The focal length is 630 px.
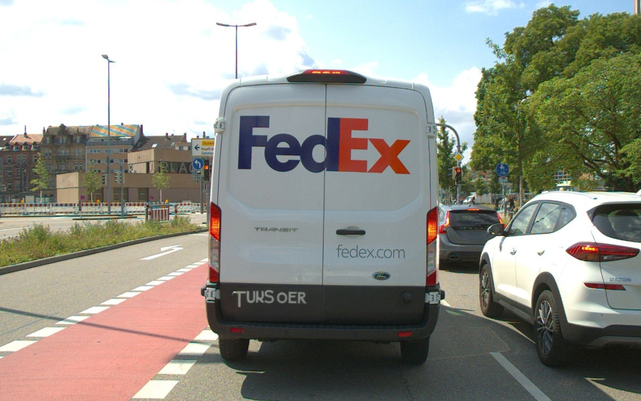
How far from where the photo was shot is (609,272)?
5381 mm

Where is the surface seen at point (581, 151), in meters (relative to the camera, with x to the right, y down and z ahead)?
(12.77, -2.28, 30.67)

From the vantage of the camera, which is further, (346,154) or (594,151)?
(594,151)

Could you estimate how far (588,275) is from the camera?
551 centimetres

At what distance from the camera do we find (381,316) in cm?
505

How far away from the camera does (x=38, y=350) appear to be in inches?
255

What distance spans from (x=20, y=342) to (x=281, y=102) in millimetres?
3945

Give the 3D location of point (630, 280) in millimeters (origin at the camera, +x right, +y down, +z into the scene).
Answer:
(2636, 649, 5296)

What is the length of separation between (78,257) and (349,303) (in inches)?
493

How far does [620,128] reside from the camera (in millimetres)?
32115

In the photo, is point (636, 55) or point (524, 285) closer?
point (524, 285)

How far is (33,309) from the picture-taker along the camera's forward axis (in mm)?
8714

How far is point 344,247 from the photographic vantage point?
513cm

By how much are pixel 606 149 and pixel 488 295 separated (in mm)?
27591

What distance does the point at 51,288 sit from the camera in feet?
35.3

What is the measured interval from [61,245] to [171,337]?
10.7 m

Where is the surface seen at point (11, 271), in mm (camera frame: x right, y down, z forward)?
(-6053, 1337, 12691)

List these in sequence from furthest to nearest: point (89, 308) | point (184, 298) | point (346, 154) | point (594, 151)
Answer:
point (594, 151) > point (184, 298) > point (89, 308) > point (346, 154)

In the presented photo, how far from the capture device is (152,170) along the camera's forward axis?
3181 inches

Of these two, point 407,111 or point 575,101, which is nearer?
point 407,111

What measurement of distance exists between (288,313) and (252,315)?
0.95 feet

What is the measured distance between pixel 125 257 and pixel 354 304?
41.0 feet

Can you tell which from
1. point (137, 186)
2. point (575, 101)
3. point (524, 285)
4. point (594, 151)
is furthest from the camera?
point (137, 186)
